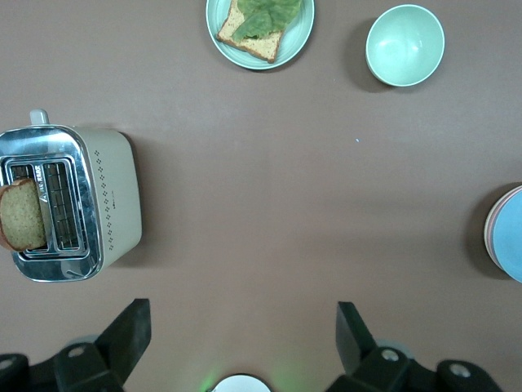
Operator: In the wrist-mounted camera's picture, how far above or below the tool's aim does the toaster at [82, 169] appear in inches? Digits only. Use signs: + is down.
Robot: -3.2
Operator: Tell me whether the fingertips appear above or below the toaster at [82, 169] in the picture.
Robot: below
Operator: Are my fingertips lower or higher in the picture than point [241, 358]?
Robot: higher
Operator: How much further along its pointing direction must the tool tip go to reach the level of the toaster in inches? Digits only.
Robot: 12.7
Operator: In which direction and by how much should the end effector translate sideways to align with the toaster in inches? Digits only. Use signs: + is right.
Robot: -10.5
